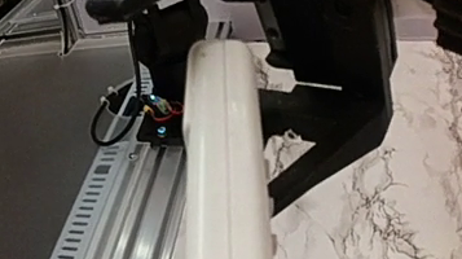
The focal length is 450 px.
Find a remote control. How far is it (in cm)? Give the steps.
Location: (225, 200)
Edges: (184, 236), (270, 234)
Apparent size = sqrt((270 - 184)^2 + (236 - 234)^2) = 86 px
Real size: about 1.6 cm
Depth = focal length * real size / apparent size = 450 * 1.6 / 86 = 8.4 cm
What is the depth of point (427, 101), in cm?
52.8
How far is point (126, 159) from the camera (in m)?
0.524
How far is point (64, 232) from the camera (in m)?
0.444
